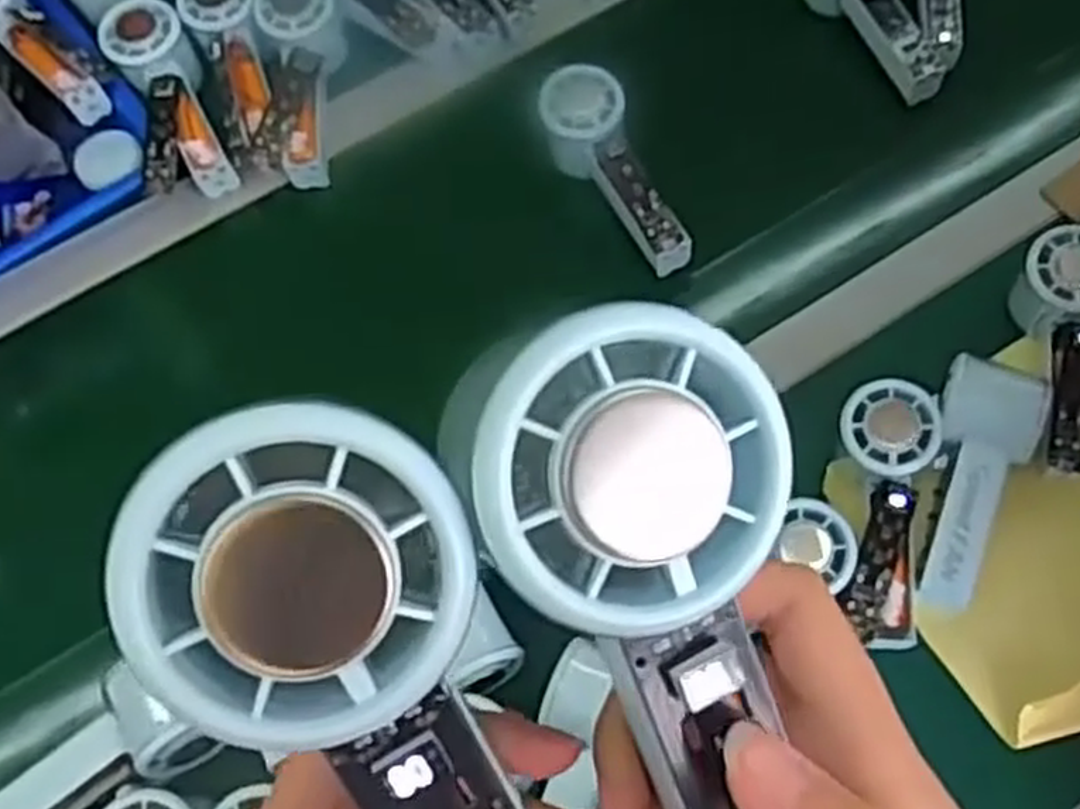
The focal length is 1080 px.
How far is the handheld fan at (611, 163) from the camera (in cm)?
73.9
